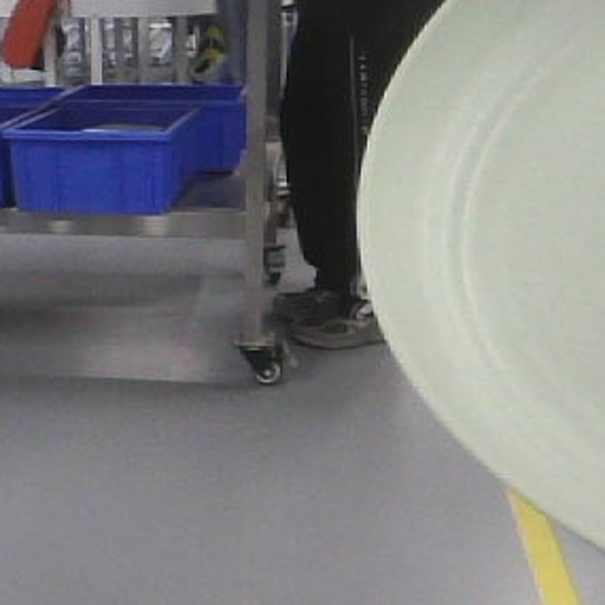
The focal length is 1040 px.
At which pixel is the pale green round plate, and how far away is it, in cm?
(597, 185), 27.0 cm
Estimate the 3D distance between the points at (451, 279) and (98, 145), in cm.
196.5
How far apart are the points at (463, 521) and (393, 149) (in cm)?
158.9
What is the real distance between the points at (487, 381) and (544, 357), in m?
0.016
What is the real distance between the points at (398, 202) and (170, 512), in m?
1.625
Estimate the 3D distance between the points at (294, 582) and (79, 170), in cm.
100.6
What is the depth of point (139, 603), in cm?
161.9
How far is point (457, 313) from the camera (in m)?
0.262
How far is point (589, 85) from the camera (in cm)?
28.9
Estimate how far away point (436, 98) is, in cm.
28.8
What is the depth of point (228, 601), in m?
1.608
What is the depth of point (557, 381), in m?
0.248
